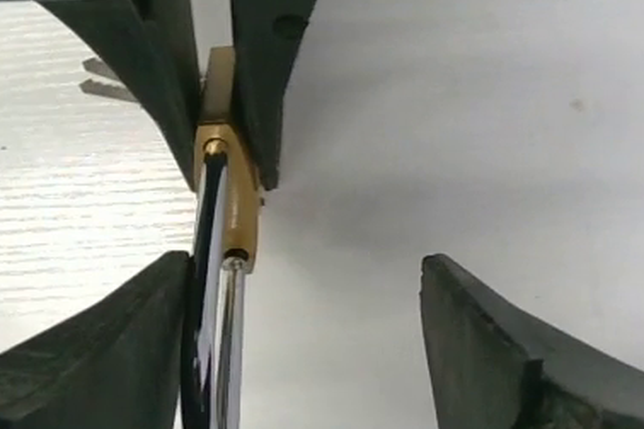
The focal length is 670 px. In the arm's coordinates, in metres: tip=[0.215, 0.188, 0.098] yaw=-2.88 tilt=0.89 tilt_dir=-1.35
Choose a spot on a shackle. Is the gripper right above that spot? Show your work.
Shackle: at (215, 368)
Spot straight below the gripper: (296, 243)
Offset right in the image ≈ -0.019 m
Offset up in the image ≈ -0.020 m
Image right, in the arm's axes = (cos(yaw), sin(yaw)) = (cos(-2.88), sin(-2.88)) = (-0.966, -0.259)
Image up, in the arm's axes = (-sin(yaw), cos(yaw)) = (0.259, -0.966)
Move = offset right * image right + offset up * image up = -0.019 * (-0.966, -0.259) + (-0.020) * (0.259, -0.966) = (0.013, 0.024) m
Goal = tip + move = (0.215, 0.188) + (0.013, 0.024) = (0.228, 0.212) m
Distance to move = sqrt(0.013^2 + 0.024^2) = 0.027 m
Lined up (within 0.02 m)? 0.027 >= 0.02, so no
